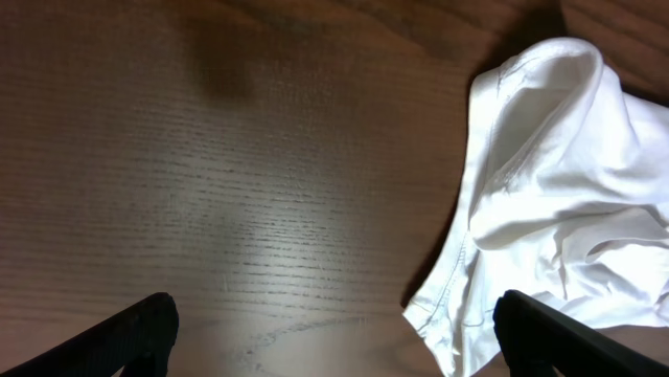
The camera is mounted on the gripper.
### Need the left-right offset of the white cloth at pixel (558, 236) wrt the fingertips. Tell me briefly.
15.3 centimetres to the right to line up with the white cloth at pixel (558, 236).

### Is the white cloth at pixel (558, 236) beyond where the jaws end up after a 30 centimetres advance along their pointing direction? Reply YES or NO.
NO

